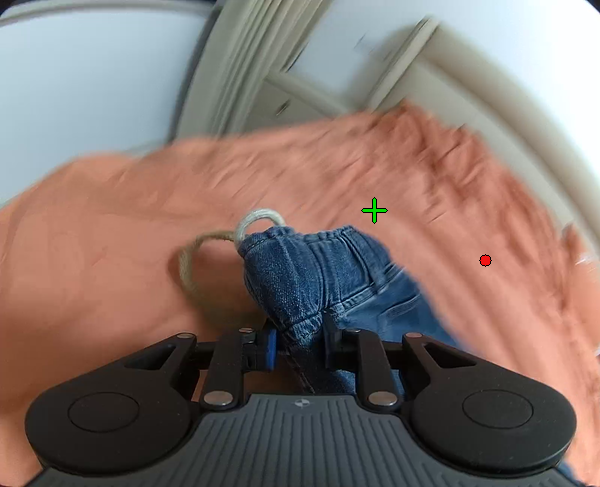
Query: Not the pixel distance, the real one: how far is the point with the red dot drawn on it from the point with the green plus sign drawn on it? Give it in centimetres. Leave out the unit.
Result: 37
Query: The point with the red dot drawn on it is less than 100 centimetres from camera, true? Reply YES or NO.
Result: YES
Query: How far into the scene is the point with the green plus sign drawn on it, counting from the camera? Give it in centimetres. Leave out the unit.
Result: 39
